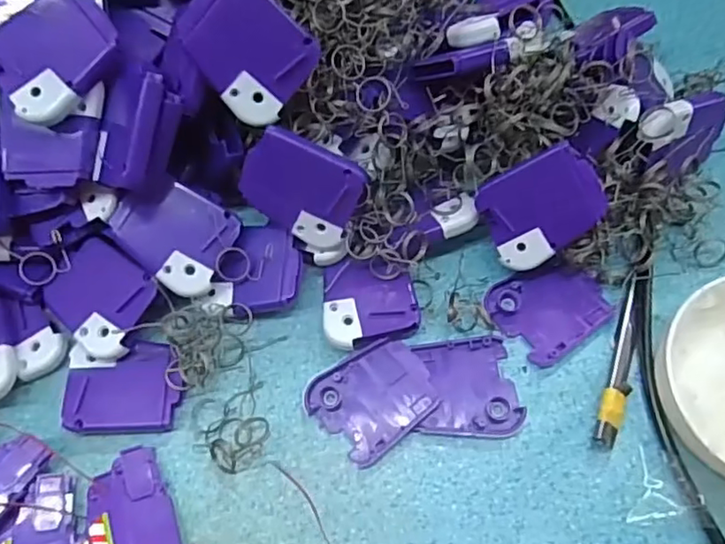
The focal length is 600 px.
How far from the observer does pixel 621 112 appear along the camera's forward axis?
0.323 meters

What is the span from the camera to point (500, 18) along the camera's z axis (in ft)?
1.022

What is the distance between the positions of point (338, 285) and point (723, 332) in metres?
0.207

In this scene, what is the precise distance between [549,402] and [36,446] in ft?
0.876

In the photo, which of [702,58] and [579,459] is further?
[702,58]

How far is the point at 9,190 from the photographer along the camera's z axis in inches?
12.37

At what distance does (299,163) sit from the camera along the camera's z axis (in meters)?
0.306

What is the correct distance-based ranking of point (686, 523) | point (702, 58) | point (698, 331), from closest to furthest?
1. point (686, 523)
2. point (698, 331)
3. point (702, 58)

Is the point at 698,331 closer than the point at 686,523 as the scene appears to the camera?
No

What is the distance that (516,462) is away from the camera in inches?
12.12

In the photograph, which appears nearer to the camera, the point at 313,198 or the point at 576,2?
the point at 313,198

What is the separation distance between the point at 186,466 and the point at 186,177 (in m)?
0.160

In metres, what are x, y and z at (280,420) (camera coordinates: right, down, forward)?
(-0.044, 0.080, 0.322)

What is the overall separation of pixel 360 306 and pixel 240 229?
0.260ft

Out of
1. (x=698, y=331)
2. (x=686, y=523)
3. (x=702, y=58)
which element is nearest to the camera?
(x=686, y=523)

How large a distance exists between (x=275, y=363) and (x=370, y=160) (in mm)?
127

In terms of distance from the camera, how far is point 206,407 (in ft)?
1.068

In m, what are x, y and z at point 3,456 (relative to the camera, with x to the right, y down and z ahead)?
(-0.183, 0.094, 0.306)

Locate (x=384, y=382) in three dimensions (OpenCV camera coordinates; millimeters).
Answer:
(12, 59, 321)

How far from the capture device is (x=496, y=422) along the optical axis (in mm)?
314

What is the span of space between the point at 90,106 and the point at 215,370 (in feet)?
0.500

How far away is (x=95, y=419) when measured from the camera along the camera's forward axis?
1.035 feet

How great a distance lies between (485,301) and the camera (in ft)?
1.108
